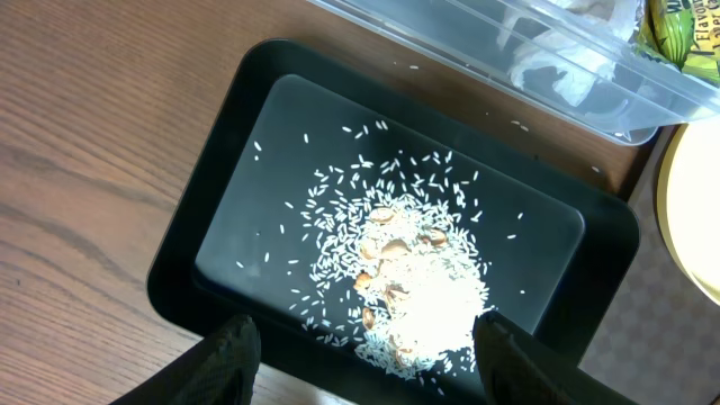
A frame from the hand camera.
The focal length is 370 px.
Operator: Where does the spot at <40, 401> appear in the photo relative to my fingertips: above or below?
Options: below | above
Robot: below
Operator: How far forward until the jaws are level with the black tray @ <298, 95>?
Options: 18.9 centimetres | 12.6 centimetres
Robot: 18.9 centimetres
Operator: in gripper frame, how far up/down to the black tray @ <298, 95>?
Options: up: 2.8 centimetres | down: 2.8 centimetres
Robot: up: 2.8 centimetres
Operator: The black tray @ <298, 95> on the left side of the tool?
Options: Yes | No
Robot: Yes
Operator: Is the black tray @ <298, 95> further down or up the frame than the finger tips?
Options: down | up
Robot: up
